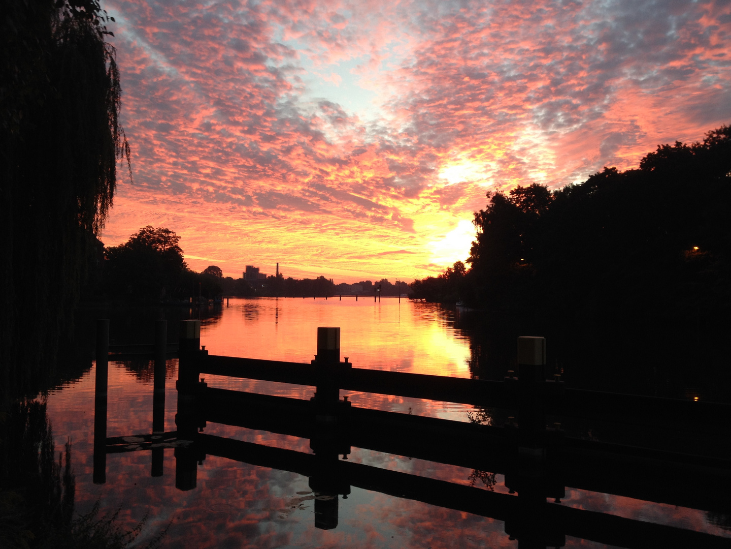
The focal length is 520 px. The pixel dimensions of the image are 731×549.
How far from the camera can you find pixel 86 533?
4.72m

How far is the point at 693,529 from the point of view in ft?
18.1

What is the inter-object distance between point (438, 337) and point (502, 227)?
4826 cm

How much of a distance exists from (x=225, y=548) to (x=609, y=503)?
4551 mm

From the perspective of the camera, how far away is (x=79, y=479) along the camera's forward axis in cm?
698

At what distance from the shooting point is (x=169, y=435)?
903cm

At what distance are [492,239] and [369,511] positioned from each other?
246ft

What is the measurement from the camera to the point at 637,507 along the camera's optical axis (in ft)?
20.4

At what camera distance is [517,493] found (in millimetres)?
6352

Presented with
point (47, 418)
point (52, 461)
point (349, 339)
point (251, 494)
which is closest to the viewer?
point (251, 494)

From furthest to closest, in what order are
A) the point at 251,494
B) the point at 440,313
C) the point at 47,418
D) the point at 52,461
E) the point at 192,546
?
the point at 440,313 → the point at 47,418 → the point at 52,461 → the point at 251,494 → the point at 192,546

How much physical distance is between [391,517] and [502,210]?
249 ft

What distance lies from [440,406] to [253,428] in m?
5.36

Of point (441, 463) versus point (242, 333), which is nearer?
point (441, 463)

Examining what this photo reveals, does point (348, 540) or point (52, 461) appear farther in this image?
point (52, 461)

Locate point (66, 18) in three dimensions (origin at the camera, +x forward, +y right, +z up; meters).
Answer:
(8.16, -4.73, 4.04)

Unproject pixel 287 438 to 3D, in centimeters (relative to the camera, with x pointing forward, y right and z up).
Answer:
(934, -141, -296)

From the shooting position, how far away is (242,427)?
964cm

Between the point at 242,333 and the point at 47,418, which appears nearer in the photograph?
the point at 47,418

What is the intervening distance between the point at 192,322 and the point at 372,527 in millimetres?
5191

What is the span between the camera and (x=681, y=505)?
5.50 meters

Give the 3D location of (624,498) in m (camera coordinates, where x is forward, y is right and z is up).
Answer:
(6.54, 3.27, -2.84)

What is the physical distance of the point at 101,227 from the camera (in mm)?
9320
